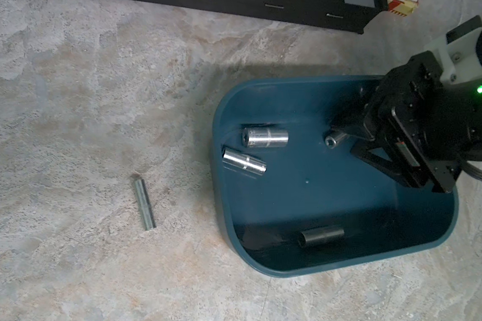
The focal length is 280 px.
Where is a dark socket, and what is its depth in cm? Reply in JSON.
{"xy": [321, 236], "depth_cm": 29.6}
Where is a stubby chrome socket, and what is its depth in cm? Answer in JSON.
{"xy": [265, 136], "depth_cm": 30.0}
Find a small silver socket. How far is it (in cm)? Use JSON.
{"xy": [333, 140], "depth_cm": 32.5}
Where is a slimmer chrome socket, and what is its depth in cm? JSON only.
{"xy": [243, 161], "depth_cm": 29.6}
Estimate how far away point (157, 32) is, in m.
0.31
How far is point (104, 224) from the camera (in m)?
0.27
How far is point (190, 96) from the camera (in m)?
0.31
